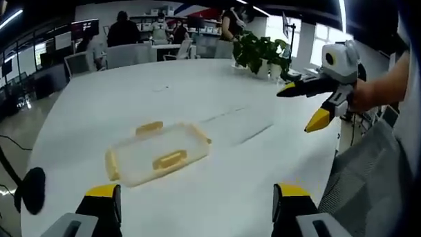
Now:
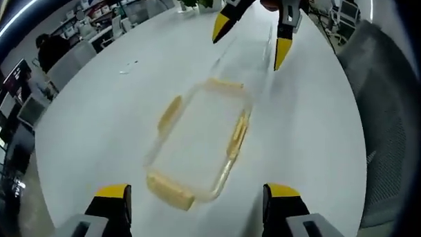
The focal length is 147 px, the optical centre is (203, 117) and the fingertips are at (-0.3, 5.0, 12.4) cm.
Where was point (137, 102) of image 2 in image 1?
[143, 113]
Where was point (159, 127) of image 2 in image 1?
[136, 131]
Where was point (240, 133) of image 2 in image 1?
[171, 161]
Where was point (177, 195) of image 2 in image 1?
[113, 168]
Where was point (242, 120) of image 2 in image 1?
[177, 155]
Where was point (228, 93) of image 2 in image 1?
[196, 139]
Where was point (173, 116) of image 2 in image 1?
[150, 131]
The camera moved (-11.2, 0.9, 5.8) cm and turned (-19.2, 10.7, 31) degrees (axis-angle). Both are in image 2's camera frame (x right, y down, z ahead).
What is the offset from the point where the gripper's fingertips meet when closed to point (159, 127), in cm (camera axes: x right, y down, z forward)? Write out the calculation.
In image 1: (136, 131)
Lens distortion: too large to triangulate
Estimated depth ~ 18.8 cm
Right of the camera ~ -5.9 cm
Down from the camera ~ 1.4 cm
Offset = (right, down, depth) - fingertips = (-5.9, 1.4, 18.8) - (-0.3, 5.0, 12.4) = (-5.6, -3.6, 6.4) cm
Would closing now pinch that exact spot? no
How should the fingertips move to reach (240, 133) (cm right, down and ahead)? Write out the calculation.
In image 1: (171, 161)
Lens distortion: small
Corrected for the turn = (171, 161) rotated by (19.2, -10.7, -31) degrees = (159, 131)
Parallax in x = 159 - 240 = -81 px
Pixels from centre = 159 - 203 = -44 px
Depth = (focal length * move right - pixels from centre * move ahead) / parallax = (147 * (-11.2) - (-44) * 5.8) / (-81) = (-1646.4 - (-255.2)) / (-81) = -1391.2 / (-81) = 17.2 cm
Right of the camera = (x - centre x) * depth / focal length = (240 - 203) * 17.2 / 147 = 4.3 cm
Down from the camera = (y - centre y) * depth / focal length = (133 - 117) * 17.2 / 147 = 1.9 cm
Offset = (right, down, depth) - fingertips = (4.3, 1.9, 17.2) - (-0.3, 5.0, 12.4) = (4.6, -3.1, 4.8) cm
Would closing now pinch that exact spot? no
